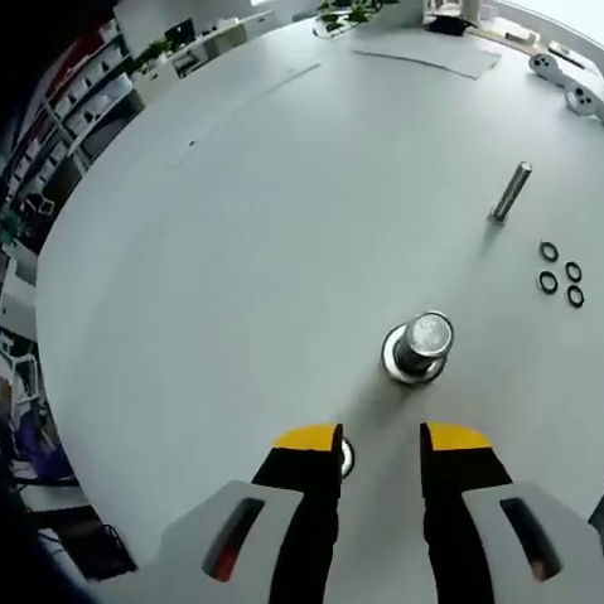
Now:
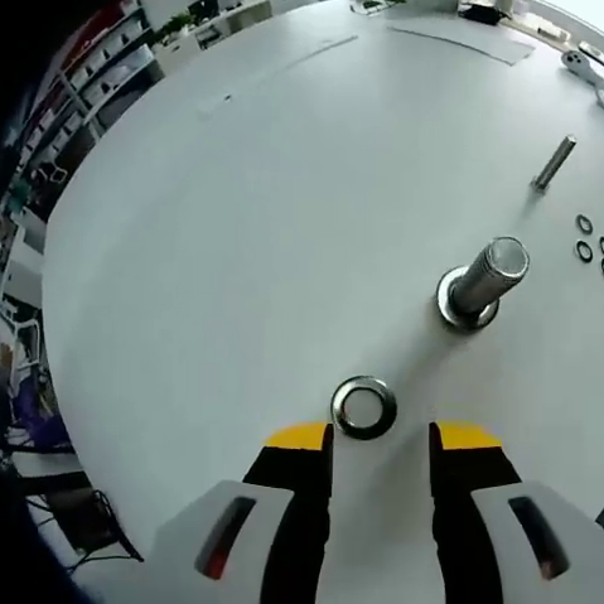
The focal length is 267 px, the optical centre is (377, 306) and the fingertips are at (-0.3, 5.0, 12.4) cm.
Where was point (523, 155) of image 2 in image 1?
[486, 174]
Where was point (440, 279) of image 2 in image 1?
[388, 335]
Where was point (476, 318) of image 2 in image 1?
[424, 372]
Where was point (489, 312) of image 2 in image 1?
[437, 366]
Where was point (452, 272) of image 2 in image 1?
[398, 330]
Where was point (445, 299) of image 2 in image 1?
[392, 359]
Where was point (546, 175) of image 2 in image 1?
[504, 206]
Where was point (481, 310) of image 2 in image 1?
[427, 367]
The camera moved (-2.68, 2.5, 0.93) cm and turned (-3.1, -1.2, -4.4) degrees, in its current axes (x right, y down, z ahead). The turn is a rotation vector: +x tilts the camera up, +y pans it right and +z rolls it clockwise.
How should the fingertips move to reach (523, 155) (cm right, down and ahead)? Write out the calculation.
Match in image 1: (486, 174)
Lens distortion: too large to triangulate
Depth ≈ 18.6 cm
Right of the camera ≈ 13.2 cm
Down from the camera ≈ -13.6 cm
Offset = (right, down, depth) - fingertips = (13.2, -13.6, 18.6) - (-0.3, 5.0, 12.4) = (13.5, -18.6, 6.2) cm
Is that point where the fingertips would close? no
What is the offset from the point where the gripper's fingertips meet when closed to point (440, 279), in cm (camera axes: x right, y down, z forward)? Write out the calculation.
Match in image 1: (388, 335)
Lens distortion: small
With the camera's turn undone = (388, 335) rotated by (3.1, 1.2, 4.4) degrees = (392, 321)
Shift in x = 392 - 440 = -48 px
Pixels from centre = 392 - 377 = 15 px
Depth = (focal length · move right - pixels from centre · move ahead) / shift = (267 · (-2.68) - 15 · 0.93) / (-48) = (-715.56 - 13.95) / (-48) = -729.51 / (-48) = 15.2 cm
Right of the camera = (x - centre x) · depth / focal length = (440 - 377) · 15.2 / 267 = 3.6 cm
Down from the camera = (y - centre y) · depth / focal length = (279 - 306) · 15.2 / 267 = -1.5 cm
Offset = (right, down, depth) - fingertips = (3.6, -1.5, 15.2) - (-0.3, 5.0, 12.4) = (3.9, -6.5, 2.8) cm
Is that point where the fingertips would close? no
